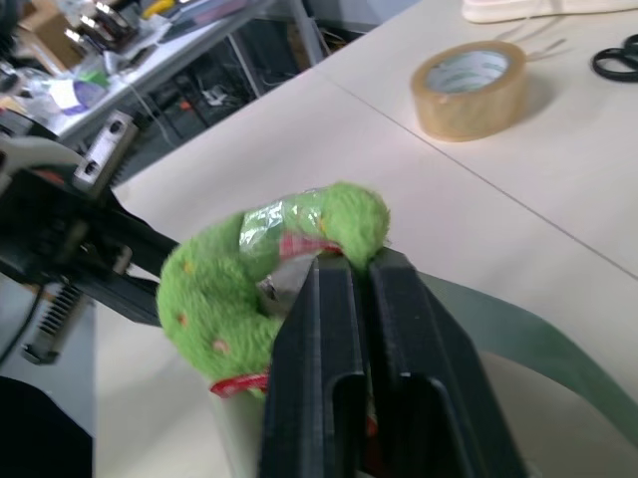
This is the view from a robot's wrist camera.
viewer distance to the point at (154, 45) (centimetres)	119.7
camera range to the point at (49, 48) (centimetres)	124.5
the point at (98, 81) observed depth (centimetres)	113.2
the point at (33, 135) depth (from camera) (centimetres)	18.1
